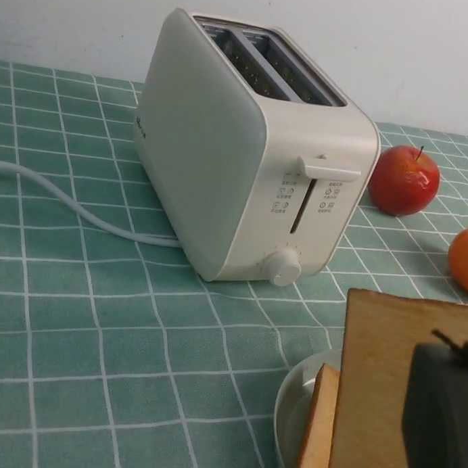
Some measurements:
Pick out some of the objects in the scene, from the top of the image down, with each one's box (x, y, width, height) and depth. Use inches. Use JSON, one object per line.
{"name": "white toaster", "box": [134, 9, 246, 277], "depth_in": 17.1}
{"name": "red apple", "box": [368, 145, 72, 71], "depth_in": 27.3}
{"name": "white plate", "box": [274, 350, 68, 118], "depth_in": 17.7}

